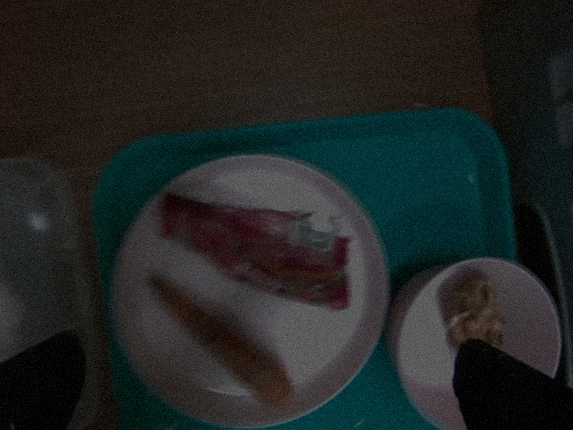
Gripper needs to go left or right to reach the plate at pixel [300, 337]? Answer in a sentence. Measured against the claw, the plate at pixel [300, 337] lies right.
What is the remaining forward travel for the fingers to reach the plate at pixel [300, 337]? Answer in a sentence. Only counting the approach direction, the plate at pixel [300, 337] is forward of the fingertip plane by 0.148 meters.
